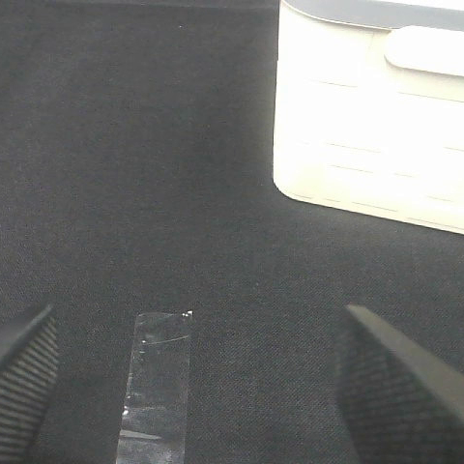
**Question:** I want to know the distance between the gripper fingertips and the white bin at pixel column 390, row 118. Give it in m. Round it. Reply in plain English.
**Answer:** About 0.29 meters.

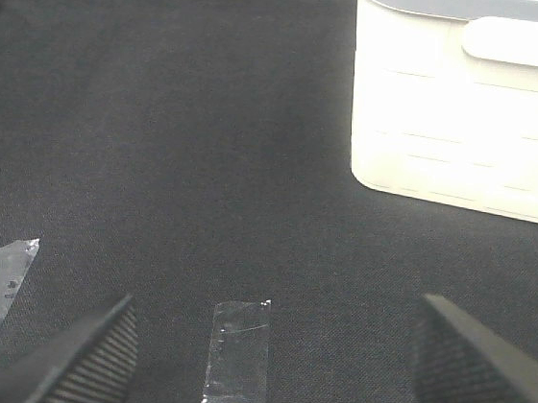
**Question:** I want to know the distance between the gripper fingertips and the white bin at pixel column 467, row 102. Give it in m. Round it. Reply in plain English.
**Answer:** About 0.29 meters.

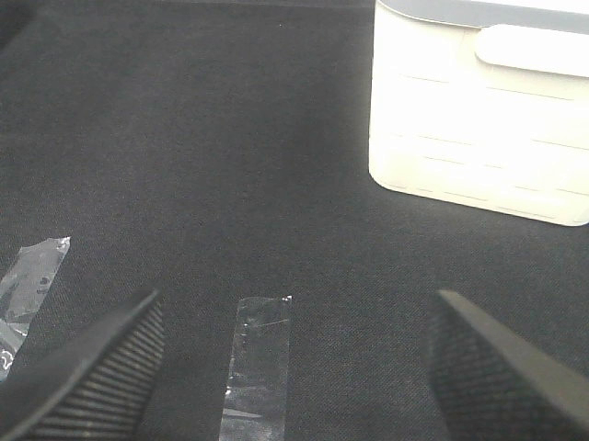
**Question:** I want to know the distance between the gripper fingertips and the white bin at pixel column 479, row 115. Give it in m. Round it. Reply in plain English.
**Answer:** About 0.29 meters.

